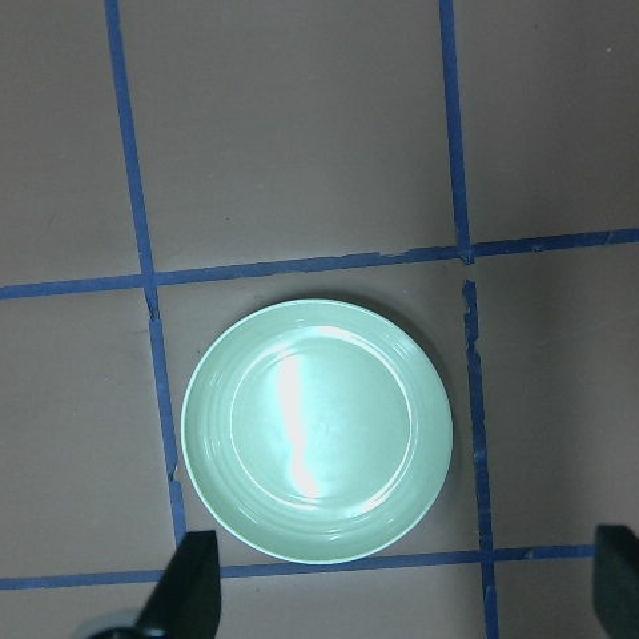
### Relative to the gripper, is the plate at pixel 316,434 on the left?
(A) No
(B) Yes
(B)

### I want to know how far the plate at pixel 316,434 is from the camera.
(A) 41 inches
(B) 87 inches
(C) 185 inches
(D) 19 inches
(D)

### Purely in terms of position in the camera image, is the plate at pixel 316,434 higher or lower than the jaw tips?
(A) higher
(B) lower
(A)

